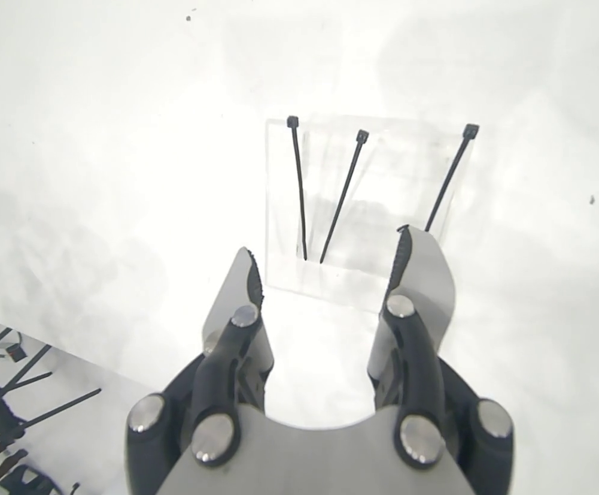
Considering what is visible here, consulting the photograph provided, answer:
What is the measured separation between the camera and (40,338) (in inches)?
16.00

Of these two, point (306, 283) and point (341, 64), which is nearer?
point (341, 64)

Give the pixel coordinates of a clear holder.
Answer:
(322,283)

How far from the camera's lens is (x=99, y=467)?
2946 mm

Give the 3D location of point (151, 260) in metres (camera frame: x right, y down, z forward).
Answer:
(-0.131, 0.012, 0.260)

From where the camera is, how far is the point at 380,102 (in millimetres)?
144

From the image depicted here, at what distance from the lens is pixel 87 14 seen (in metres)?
0.195

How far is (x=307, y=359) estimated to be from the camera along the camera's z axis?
0.231m

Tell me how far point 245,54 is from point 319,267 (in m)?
0.139

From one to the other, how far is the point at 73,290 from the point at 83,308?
2.3cm

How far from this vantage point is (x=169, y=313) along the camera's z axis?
0.914 feet

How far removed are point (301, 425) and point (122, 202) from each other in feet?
0.873

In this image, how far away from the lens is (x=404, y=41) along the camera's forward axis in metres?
0.130

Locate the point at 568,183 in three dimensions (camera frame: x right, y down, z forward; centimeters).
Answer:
(13.7, -3.3, 12.3)

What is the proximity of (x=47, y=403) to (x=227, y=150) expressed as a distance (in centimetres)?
364.2

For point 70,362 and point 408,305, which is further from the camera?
point 70,362

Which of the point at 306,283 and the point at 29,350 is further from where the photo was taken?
the point at 29,350

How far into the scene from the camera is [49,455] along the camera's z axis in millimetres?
3412
